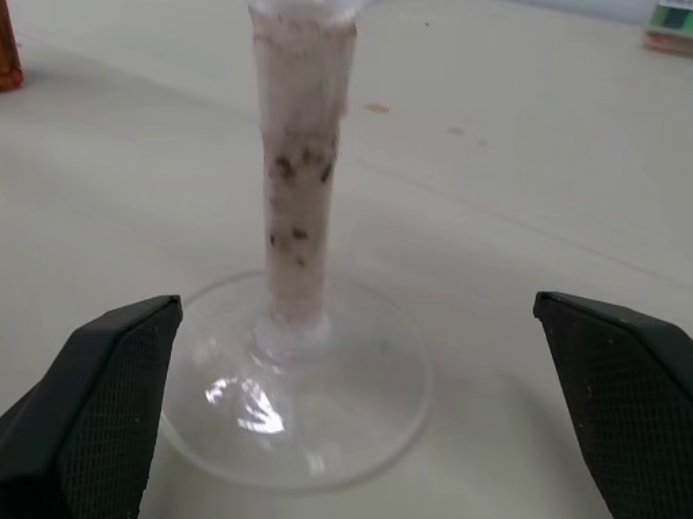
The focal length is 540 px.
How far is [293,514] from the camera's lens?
9.5 centimetres

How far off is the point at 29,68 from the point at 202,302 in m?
0.234

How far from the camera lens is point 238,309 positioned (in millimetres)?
131

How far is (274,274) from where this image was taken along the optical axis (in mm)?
105

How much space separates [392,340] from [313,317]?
20 millimetres

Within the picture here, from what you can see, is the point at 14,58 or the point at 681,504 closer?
the point at 681,504

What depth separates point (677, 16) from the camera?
406 mm

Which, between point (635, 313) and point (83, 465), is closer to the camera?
point (83, 465)

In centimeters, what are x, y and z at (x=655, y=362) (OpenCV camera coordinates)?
(4.0, 1.4, 7.2)

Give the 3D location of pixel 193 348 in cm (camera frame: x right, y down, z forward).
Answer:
(-3.6, 2.1, 12.1)

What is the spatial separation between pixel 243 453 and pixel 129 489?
0.034m

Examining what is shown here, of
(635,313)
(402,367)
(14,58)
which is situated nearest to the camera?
(635,313)

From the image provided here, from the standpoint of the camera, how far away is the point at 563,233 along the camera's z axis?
0.187 metres

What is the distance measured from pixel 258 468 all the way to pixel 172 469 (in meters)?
0.016

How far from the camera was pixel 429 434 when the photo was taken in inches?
4.36

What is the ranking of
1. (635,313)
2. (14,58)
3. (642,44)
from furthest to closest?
(642,44) > (14,58) > (635,313)

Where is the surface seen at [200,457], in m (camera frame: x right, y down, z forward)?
(-0.029, 0.039, 0.102)

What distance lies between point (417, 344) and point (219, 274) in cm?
5.4

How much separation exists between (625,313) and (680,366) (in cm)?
1.6

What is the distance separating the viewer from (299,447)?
0.107 metres

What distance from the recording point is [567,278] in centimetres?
16.5

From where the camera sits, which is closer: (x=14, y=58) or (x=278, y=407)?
(x=278, y=407)

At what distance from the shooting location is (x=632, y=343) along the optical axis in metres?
0.077
